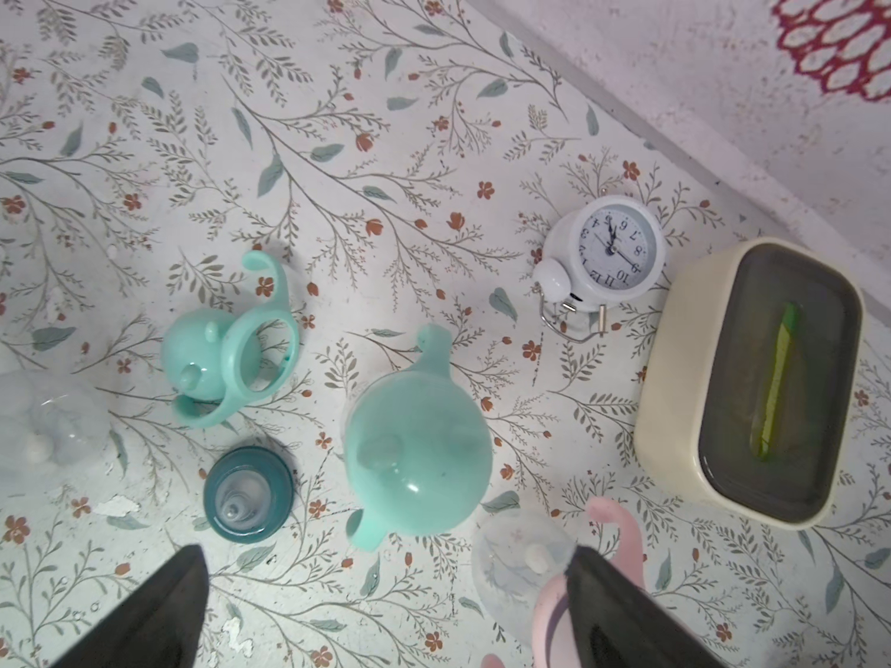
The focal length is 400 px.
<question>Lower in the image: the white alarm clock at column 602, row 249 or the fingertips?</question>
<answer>In the image, the fingertips appear lower than the white alarm clock at column 602, row 249.</answer>
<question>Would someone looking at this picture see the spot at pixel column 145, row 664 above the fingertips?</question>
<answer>No.</answer>
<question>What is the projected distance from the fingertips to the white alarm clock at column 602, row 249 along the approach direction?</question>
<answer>About 0.269m along the axis.</answer>
